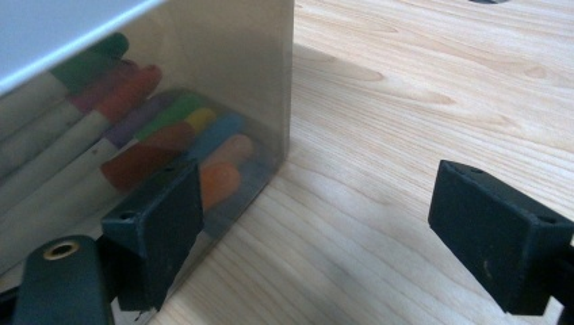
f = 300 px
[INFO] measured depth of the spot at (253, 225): 15 cm
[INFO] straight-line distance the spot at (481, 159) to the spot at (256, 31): 14 cm
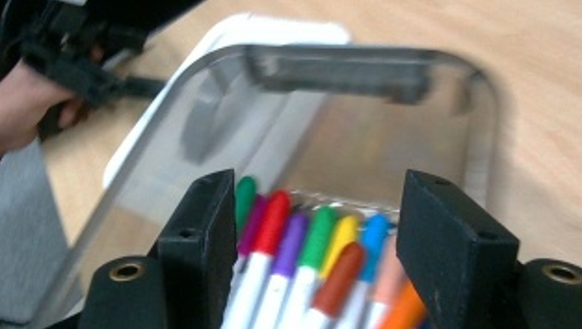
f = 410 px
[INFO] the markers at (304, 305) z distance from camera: 25 cm
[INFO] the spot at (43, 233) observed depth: 123 cm
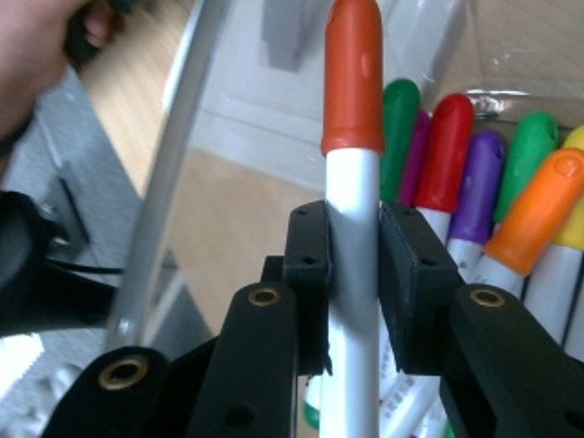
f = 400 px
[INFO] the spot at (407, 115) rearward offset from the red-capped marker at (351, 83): 4 cm
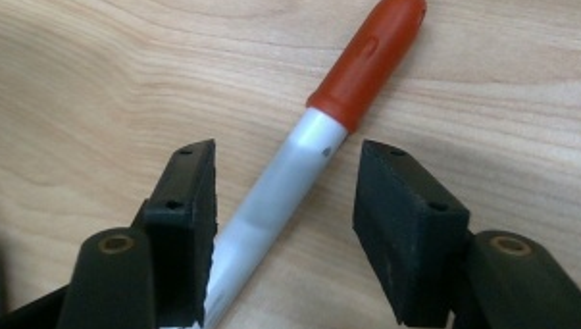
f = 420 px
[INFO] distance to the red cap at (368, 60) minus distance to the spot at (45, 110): -4 cm
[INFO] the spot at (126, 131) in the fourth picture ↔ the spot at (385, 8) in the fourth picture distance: 10 cm
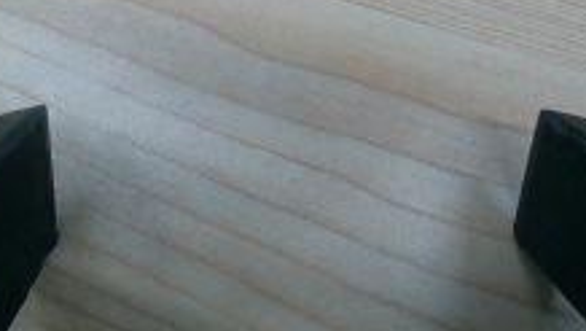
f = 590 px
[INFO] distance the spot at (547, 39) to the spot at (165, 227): 9 cm
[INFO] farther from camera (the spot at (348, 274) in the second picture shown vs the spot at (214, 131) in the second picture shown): the spot at (214, 131) in the second picture shown
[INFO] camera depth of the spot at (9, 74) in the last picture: 11 cm
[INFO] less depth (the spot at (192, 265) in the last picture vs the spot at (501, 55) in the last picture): the spot at (192, 265) in the last picture
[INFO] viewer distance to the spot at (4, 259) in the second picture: 122 cm
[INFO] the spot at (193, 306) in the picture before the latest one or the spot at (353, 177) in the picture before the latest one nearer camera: the spot at (193, 306) in the picture before the latest one
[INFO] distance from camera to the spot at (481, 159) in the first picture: 17 cm
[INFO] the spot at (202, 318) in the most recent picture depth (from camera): 10 cm
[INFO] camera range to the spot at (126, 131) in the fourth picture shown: 15 cm
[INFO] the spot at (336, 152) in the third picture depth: 11 cm
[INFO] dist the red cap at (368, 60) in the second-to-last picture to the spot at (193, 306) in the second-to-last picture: 8 cm
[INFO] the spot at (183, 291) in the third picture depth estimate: 25 cm
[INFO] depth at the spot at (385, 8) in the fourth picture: 13 cm
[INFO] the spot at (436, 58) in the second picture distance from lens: 19 cm
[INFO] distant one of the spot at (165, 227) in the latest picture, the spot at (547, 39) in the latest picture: the spot at (547, 39) in the latest picture
